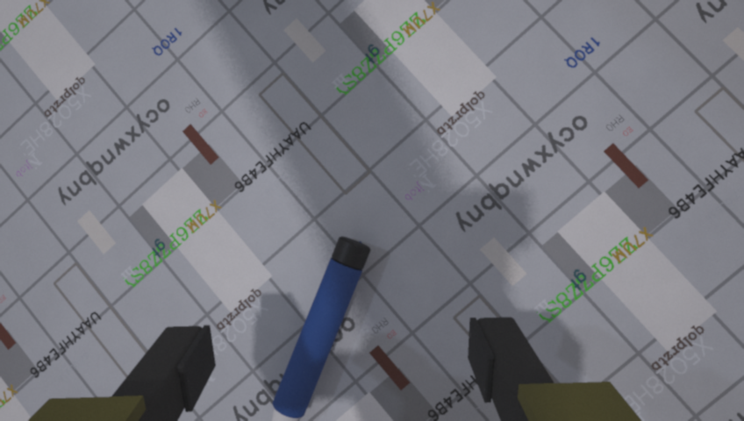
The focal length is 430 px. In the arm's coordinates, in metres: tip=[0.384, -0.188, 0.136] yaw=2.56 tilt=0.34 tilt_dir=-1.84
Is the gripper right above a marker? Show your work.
Marker: pixel (319, 329)
Going straight down, the gripper lands at: (362, 305)
Gap right in the image: about -0.018 m
Gap up in the image: about -0.007 m
Image right, in the arm's axes = (cos(yaw), sin(yaw)) = (cos(2.56), sin(2.56)) = (-0.836, 0.549)
Image up, in the arm's axes = (-sin(yaw), cos(yaw)) = (-0.549, -0.836)
Move = gap right * image right + gap up * image up = -0.018 * (-0.836, 0.549) + (-0.007) * (-0.549, -0.836) = (0.019, -0.004) m
Target = tip + move = (0.384, -0.188) + (0.019, -0.004) = (0.403, -0.192) m
Length of the move = sqrt(0.019^2 + (-0.004)^2) = 0.019 m
Lined up (within 0.02 m)? 0.019 < 0.02, so yes
